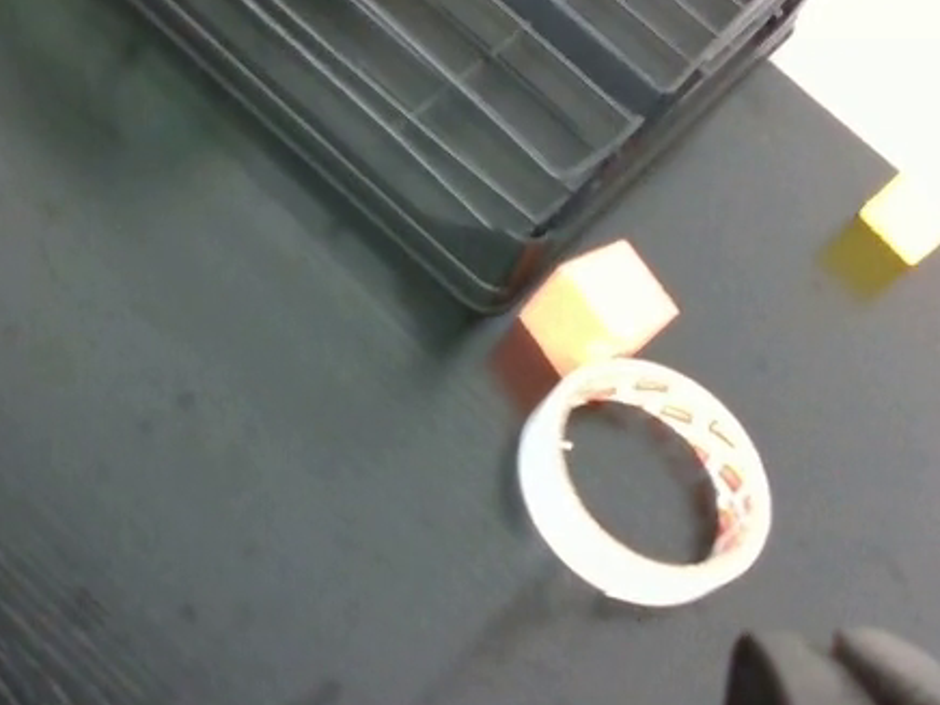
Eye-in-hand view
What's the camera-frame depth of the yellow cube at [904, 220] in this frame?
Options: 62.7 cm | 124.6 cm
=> 62.7 cm
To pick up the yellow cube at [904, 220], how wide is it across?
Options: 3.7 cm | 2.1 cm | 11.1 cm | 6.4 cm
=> 3.7 cm
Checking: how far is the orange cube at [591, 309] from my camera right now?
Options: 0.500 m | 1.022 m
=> 0.500 m
